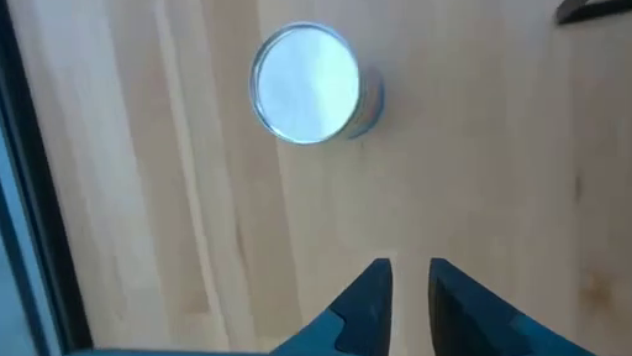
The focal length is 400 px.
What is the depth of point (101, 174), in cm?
38.1
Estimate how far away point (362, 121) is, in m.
0.283
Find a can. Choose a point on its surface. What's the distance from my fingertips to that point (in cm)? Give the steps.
Where the fingertips would meet: at (408, 275), depth ~ 11.0 cm
Can: at (316, 94), depth ~ 23.3 cm
Forward = object depth - fingertip depth = 23.3 - 11.0 = 12.3 cm
Right of the fingertips ~ -4.2 cm
Down from the fingertips ~ -8.4 cm
Total distance = sqrt(forward**2 + right**2 + down**2) = sqrt(12.3**2 + (-4.2)**2 + (-8.4)**2) = 15.5 cm
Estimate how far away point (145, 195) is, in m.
0.376
